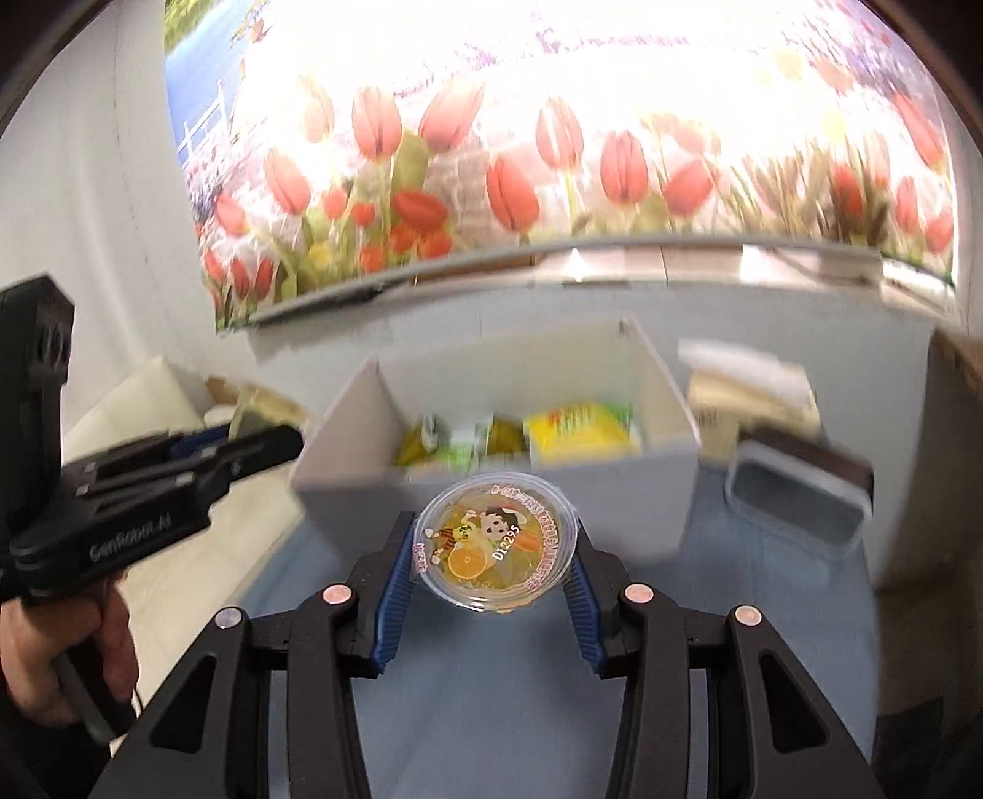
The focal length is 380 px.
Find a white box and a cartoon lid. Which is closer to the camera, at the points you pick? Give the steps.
White box: at (633, 503), depth: about 22.5 cm
Cartoon lid: at (496, 539), depth: about 10.4 cm
Comparison: 10.4 < 22.5
Answer: cartoon lid
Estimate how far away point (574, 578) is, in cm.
9.4
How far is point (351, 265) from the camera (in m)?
0.533
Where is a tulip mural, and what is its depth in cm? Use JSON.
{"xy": [510, 148], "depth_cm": 36.8}
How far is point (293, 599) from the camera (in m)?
0.299
